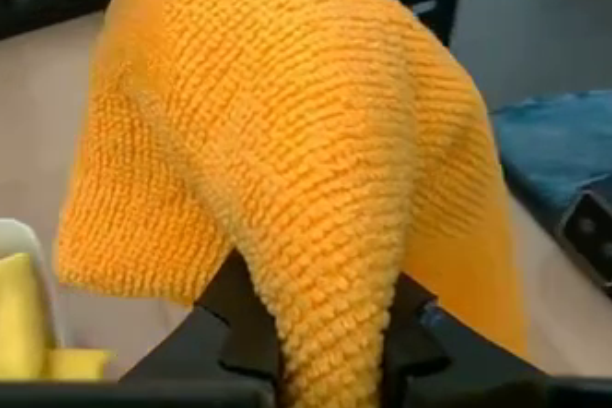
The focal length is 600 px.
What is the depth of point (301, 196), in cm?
8.1
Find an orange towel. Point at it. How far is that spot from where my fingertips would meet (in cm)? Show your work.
Where the fingertips would meet: at (296, 268), depth: about 11.0 cm
Orange towel: at (329, 324), depth: about 7.2 cm
Ahead = object depth - fingertip depth = 7.2 - 11.0 = -3.8 cm
Right of the fingertips: about 0.1 cm
Down from the fingertips: about 0.0 cm
Straight-line distance = sqrt(ahead^2 + right^2 + down^2) = sqrt((-3.8)^2 + 0.1^2 + 0.0^2) = 3.8 cm
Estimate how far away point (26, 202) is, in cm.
41.6
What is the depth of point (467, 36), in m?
1.836
